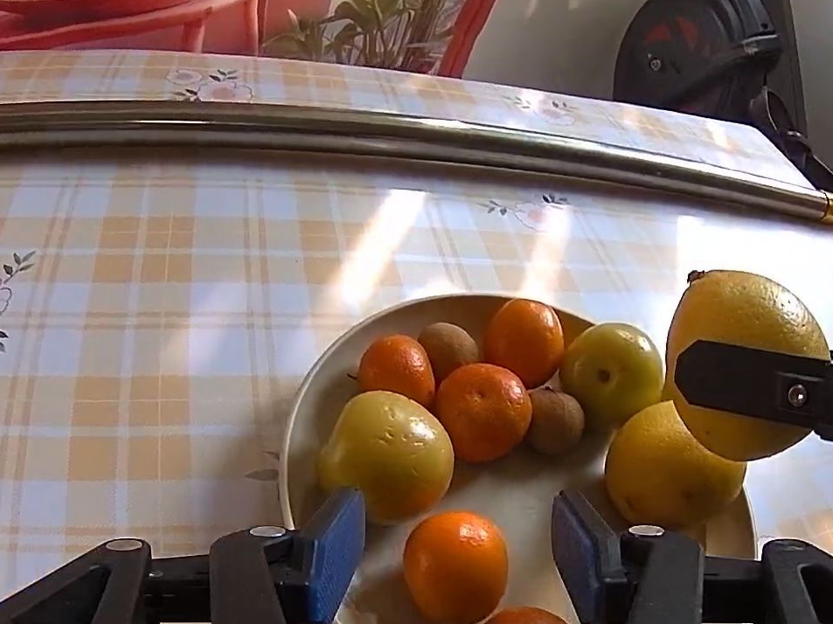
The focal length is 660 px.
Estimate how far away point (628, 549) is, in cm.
10.5
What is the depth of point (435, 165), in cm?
41.4
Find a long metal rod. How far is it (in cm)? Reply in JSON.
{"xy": [284, 128], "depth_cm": 36.1}
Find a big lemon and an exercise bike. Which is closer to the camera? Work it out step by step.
Big lemon: at (386, 448), depth ≈ 20.7 cm
Exercise bike: at (711, 45), depth ≈ 118.7 cm
Compare the depths: 20.7 < 118.7
Closer: big lemon
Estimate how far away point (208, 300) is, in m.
0.287
